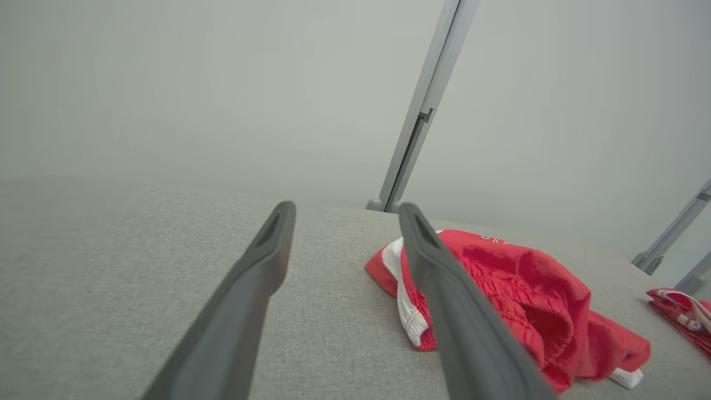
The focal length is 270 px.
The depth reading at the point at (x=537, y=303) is 20.9 cm.
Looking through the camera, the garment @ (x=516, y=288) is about 21.6 cm away.
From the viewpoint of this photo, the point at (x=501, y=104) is 65.7 cm away.
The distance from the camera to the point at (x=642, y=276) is 46.4 cm.
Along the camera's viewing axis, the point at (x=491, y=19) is 56.7 cm out.
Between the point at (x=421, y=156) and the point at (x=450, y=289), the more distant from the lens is the point at (x=421, y=156).
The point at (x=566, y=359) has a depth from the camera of 20.8 cm.
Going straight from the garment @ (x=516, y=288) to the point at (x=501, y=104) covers 57.7 cm.
